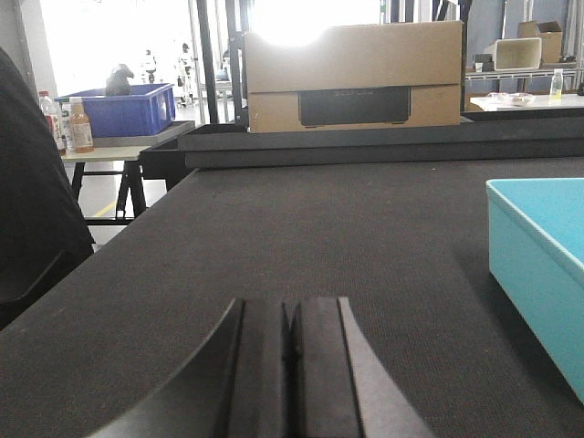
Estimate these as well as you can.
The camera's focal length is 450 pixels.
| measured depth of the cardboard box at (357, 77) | 98.0 centimetres. |
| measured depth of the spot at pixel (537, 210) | 46.3 centimetres. |
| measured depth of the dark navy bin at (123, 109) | 124.4 centimetres. |
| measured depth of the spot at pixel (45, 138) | 94.3 centimetres. |
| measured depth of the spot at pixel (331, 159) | 97.0 centimetres. |
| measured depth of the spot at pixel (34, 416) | 31.1 centimetres. |
